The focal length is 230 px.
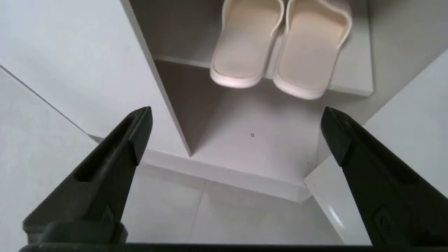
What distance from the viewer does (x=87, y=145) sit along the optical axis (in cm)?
71.0

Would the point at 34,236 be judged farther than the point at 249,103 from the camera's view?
No

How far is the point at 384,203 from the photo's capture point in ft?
0.254

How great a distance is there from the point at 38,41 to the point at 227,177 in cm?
49.1

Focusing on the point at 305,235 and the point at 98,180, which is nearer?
the point at 98,180

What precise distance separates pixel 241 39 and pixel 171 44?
112mm

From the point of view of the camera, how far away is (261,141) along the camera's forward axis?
1.710ft

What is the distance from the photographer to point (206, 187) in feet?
2.105

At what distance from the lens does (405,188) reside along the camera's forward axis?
0.072 m

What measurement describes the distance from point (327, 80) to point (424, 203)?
0.272 meters

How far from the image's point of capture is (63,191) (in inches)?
2.83

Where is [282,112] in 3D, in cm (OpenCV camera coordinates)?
(14.5, -3.1, 54.7)

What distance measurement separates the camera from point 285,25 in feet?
1.204

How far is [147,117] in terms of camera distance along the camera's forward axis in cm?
12.2

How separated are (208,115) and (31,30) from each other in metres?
0.360

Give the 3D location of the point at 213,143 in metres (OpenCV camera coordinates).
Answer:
(-0.020, 0.041, 0.528)

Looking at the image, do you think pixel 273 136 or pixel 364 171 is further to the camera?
pixel 273 136
